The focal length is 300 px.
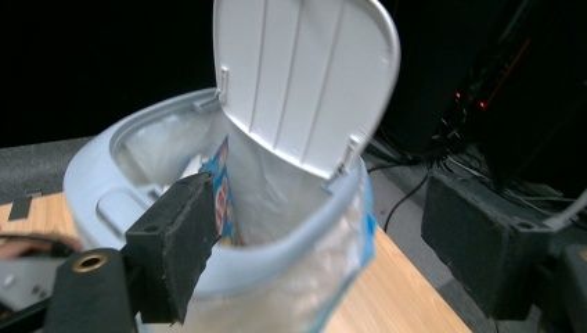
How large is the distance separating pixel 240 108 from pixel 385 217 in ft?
4.193

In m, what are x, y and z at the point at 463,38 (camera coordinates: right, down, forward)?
(0.765, -0.575, 1.344)

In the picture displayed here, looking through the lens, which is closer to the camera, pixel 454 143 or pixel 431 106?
pixel 431 106

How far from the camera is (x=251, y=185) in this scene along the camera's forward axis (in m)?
0.327

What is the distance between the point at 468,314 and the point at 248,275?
4.205ft

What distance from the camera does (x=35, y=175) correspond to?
4.226 ft

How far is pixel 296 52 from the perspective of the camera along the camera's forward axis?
0.763 feet

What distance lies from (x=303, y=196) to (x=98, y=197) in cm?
17.7

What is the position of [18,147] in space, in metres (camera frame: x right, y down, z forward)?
(-1.268, -0.085, 1.382)

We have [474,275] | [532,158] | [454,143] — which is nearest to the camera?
[474,275]

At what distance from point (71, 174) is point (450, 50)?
5.170ft

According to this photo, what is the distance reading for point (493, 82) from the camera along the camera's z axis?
1.727 m

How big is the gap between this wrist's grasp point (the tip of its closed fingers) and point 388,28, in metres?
0.122

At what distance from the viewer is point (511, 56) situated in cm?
162.7

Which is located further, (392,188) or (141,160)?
(392,188)

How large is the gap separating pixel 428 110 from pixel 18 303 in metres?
1.644

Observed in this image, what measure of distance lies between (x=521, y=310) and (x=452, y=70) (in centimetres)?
159.7

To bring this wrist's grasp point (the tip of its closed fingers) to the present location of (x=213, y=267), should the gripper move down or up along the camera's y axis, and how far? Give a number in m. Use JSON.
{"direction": "down", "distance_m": 0.048}

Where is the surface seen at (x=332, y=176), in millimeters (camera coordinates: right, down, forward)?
(34, 9, 255)

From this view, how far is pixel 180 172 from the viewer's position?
0.296m

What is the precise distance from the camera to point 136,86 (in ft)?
4.407

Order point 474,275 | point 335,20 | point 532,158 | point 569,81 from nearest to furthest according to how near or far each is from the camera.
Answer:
point 474,275 → point 335,20 → point 569,81 → point 532,158

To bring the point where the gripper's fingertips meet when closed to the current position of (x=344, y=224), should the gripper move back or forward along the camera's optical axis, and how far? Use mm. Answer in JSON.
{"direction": "forward", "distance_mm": 103}

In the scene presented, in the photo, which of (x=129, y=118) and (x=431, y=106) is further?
(x=431, y=106)

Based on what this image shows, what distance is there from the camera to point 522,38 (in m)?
1.569

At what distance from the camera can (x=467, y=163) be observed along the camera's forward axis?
185.0 centimetres

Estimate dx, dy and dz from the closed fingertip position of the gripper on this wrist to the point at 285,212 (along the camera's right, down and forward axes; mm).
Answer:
(-17, 44, 215)
